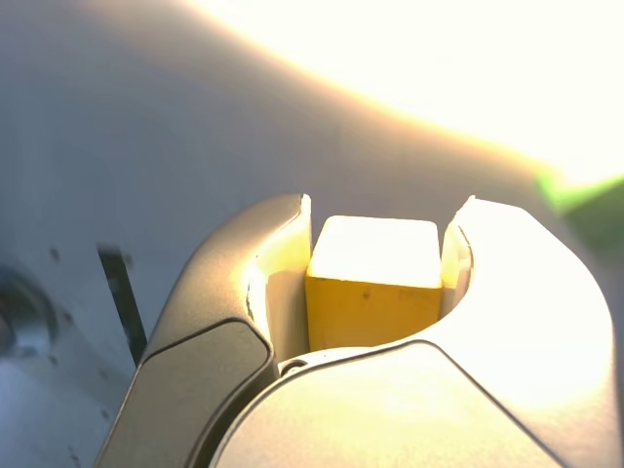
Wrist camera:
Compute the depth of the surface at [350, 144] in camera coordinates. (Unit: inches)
I'd say 8.6 inches.
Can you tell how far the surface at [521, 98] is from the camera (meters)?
It's 0.193 meters away.
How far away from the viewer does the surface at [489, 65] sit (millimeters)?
Its depth is about 188 millimeters.
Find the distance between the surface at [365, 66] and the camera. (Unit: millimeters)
About 198 millimeters.
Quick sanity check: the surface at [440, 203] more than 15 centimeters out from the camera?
Yes
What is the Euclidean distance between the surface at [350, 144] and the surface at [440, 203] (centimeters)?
About 6.4 centimeters.
